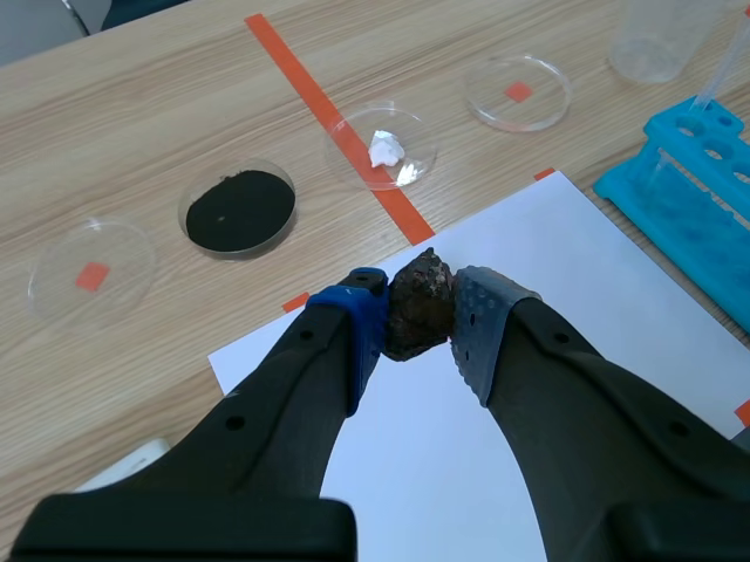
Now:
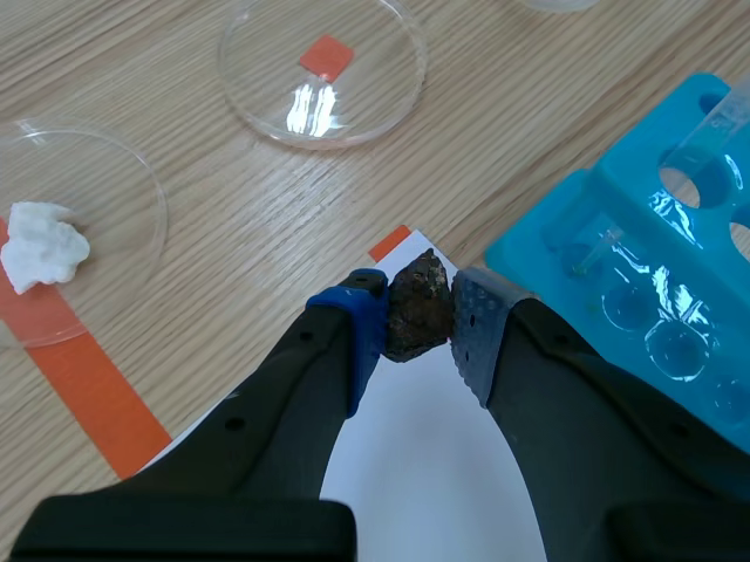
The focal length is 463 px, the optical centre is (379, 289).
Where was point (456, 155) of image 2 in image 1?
[582, 141]
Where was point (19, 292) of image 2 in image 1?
[373, 165]
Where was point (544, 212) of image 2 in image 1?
[626, 165]
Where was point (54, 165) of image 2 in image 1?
[384, 121]
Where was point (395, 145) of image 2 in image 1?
[550, 133]
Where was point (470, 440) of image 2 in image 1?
[577, 257]
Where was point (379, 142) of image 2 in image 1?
[542, 131]
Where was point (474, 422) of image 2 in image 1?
[580, 250]
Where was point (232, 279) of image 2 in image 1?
[466, 177]
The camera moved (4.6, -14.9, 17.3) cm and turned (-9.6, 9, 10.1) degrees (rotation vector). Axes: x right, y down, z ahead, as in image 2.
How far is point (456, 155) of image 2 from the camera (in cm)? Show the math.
Same point in image 1: (582, 141)
Lens distortion: small
Corrected for the turn = (582, 141) rotated by (9.6, -9, -10.1) degrees = (476, 32)
Parallax in y = 32 - 155 = -123 px
Pixels from centre = 32 - 289 = -257 px
Depth = (focal length * move down - pixels from centre * move ahead) / parallax = (463 * (-14.9) - (-257) * 17.3) / (-123) = (-6898.7 - (-4446.1)) / (-123) = -2452.6 / (-123) = 19.9 cm
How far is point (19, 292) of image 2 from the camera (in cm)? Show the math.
Same point in image 1: (373, 165)
Lens distortion: small
Corrected for the turn = (373, 165) rotated by (9.6, -9, -10.1) degrees = (266, 84)
Parallax in x = 266 - 19 = 247 px
Pixels from centre = 266 - 379 = -113 px
Depth = (focal length * move right - pixels from centre * move ahead) / parallax = (463 * 4.6 - (-113) * 17.3) / 247 = (2129.8 - (-1954.9)) / 247 = 4084.7 / 247 = 16.5 cm
